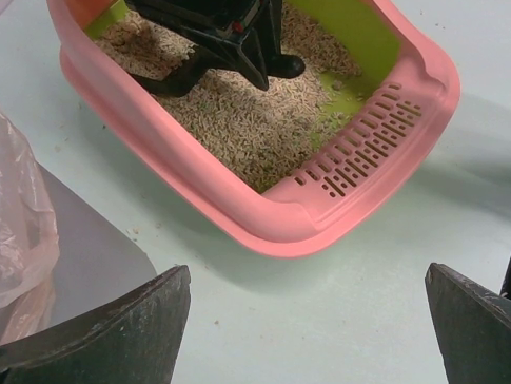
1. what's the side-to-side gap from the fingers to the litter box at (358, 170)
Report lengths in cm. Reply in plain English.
Measured left/right from the fingertips, the litter box at (358, 170) sits 4.1cm to the right.
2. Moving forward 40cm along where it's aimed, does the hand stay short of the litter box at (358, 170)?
no
